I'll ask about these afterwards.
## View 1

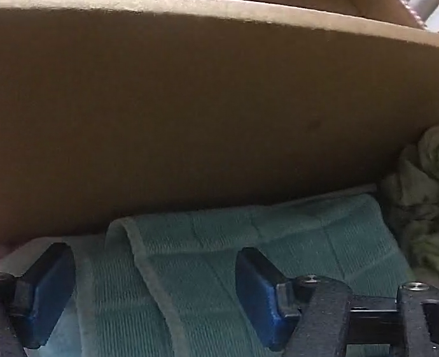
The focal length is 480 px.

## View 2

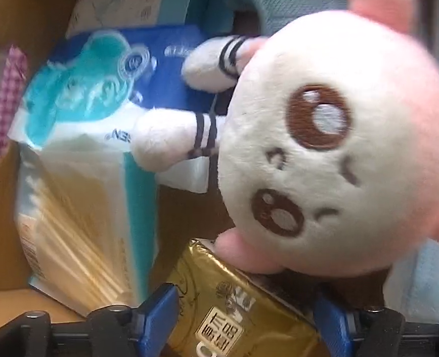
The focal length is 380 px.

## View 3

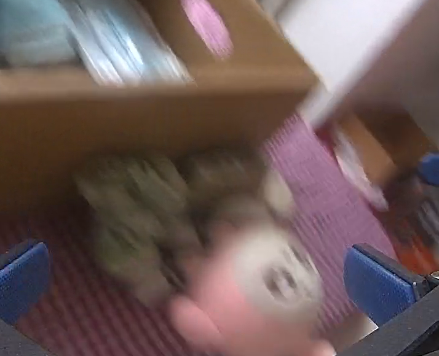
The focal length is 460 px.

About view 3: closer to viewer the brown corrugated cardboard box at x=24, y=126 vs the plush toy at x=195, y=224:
the brown corrugated cardboard box
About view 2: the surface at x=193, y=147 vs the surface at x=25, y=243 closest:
the surface at x=193, y=147
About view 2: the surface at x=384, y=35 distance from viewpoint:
4.4 inches
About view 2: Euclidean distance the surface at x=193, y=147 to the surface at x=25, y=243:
6.1 inches
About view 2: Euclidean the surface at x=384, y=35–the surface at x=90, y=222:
6.8 inches
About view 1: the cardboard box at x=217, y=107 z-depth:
5.6 inches
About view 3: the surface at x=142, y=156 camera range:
11.0 inches
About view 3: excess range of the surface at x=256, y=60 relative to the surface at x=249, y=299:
5.8 inches
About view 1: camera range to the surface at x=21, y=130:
4.7 inches
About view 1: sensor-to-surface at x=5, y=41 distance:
3.6 inches
